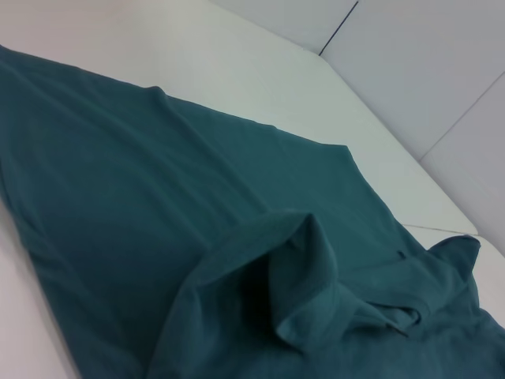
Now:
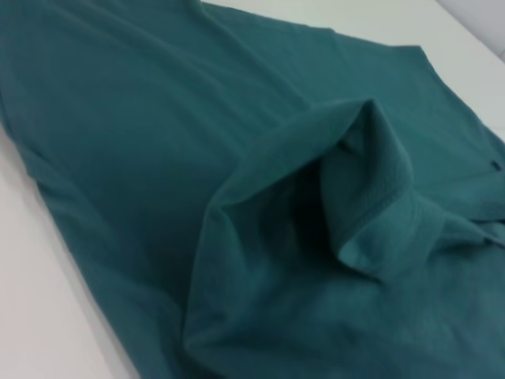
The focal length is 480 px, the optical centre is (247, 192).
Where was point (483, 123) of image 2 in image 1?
[394, 217]
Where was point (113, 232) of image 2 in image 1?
[91, 298]
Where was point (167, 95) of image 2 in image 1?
[137, 178]
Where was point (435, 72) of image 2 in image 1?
[358, 169]
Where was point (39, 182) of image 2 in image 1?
[31, 252]
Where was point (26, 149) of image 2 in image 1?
[20, 222]
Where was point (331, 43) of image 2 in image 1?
[273, 139]
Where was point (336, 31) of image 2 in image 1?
[277, 128]
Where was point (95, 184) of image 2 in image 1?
[77, 255]
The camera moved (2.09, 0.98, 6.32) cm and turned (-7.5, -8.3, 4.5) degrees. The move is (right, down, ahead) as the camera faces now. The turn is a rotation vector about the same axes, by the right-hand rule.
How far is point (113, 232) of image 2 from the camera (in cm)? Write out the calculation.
Match in image 1: (91, 298)
Lens distortion: small
Corrected for the turn = (91, 298) rotated by (7.5, 8.3, -4.5) degrees = (173, 240)
Disparity in x = 173 - 113 = 60 px
Pixels from centre = 173 - 247 = -74 px
Depth = (focal length × move right - pixels from centre × move ahead) / disparity = (480 × 2.09 - (-74) × 6.32) / 60 = (1003.2 - (-467.68)) / 60 = 1470.88 / 60 = 24.5 cm
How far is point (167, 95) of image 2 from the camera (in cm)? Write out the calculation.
Match in image 1: (137, 178)
Lens distortion: small
Corrected for the turn = (137, 178) rotated by (7.5, 8.3, -4.5) degrees = (204, 121)
Disparity in x = 204 - 167 = 37 px
Pixels from centre = 204 - 247 = -43 px
Depth = (focal length × move right - pixels from centre × move ahead) / disparity = (480 × 2.09 - (-43) × 6.32) / 37 = (1003.2 - (-271.76)) / 37 = 1274.96 / 37 = 34.5 cm
